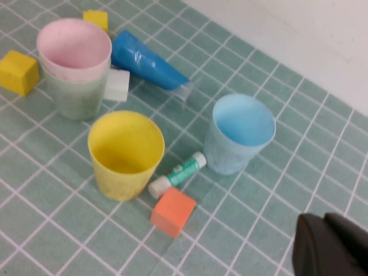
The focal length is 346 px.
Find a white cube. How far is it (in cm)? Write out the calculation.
Position in the image: (118, 85)
Edge pixels: (114, 100), (119, 69)
Size in pixels = sqrt((119 - 114)**2 + (100 - 69)**2) = 31 px
Real size ~ 4.4 cm
Depth = focal length * real size / size in pixels = 346 * 4.4 / 31 = 49.1 cm
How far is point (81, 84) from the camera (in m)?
0.395
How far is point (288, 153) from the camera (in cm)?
51.8
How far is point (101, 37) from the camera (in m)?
0.408
